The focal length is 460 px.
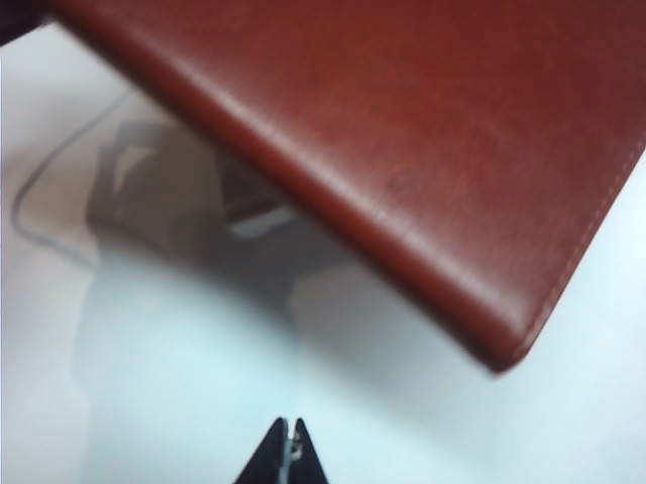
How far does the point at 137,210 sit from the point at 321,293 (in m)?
0.108

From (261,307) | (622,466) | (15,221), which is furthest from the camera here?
(15,221)

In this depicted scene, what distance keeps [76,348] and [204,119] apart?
176mm

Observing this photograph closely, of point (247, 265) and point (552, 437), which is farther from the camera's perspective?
point (247, 265)

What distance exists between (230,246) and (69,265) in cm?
9.1

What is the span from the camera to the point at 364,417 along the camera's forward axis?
191 mm

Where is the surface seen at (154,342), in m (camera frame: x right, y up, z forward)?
(-0.083, -0.049, 0.221)

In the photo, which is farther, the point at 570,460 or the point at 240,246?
the point at 240,246

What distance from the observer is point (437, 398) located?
0.186 meters

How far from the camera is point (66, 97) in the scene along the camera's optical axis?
0.263m

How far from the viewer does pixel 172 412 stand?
212 millimetres

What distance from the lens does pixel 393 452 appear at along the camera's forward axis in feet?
0.612

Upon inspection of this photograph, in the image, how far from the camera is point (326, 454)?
19.2cm

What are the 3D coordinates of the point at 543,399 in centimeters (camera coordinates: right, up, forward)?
(8.2, -6.1, 17.7)

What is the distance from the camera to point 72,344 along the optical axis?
0.761 ft

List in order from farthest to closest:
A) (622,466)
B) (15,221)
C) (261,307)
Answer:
(15,221) → (261,307) → (622,466)

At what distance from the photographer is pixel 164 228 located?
0.760 ft

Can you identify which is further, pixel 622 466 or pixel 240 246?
pixel 240 246

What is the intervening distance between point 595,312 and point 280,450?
0.479ft

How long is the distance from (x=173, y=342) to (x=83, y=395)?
0.054 meters

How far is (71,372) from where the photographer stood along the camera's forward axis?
229 mm

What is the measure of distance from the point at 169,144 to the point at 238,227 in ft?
0.241

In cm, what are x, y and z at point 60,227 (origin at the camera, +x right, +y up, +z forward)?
(-14.4, 0.7, 24.7)
